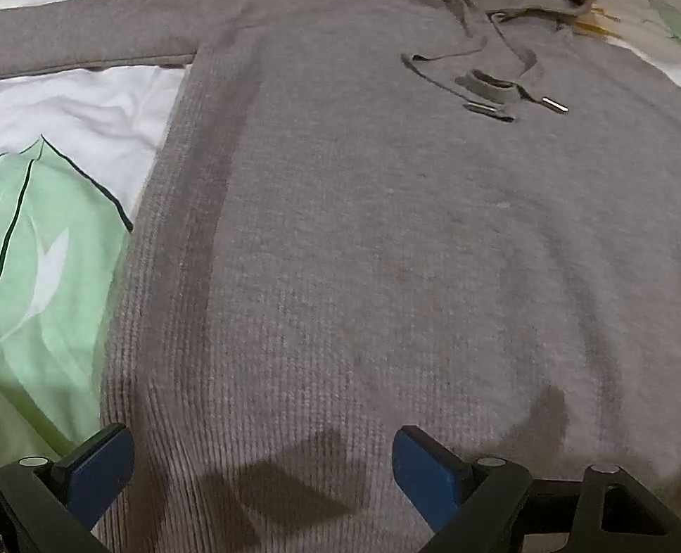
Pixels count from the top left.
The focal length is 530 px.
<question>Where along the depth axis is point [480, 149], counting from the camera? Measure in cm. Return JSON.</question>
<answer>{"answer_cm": 30.5}</answer>
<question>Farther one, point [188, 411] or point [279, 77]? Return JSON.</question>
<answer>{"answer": "point [279, 77]"}</answer>
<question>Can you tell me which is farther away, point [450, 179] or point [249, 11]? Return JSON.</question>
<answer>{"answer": "point [249, 11]"}</answer>
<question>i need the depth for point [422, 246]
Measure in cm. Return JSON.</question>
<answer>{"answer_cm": 25.1}</answer>
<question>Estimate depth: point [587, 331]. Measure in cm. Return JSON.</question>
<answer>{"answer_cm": 23.4}</answer>
